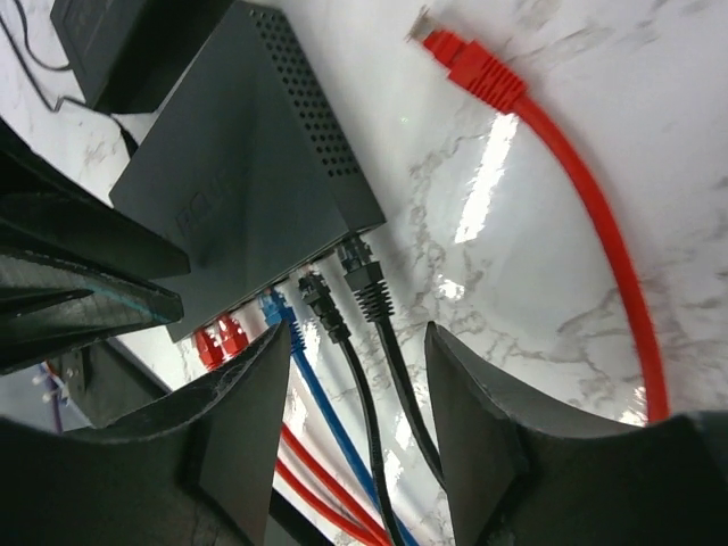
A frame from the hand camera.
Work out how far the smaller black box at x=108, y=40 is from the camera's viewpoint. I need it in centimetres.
Looks like 20.4 cm.
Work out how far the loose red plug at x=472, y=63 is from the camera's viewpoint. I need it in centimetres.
Looks like 13.4 cm.
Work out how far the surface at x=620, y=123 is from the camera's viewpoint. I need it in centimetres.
Looks like 12.5 cm.
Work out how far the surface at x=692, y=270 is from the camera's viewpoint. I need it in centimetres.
Looks like 12.3 cm.
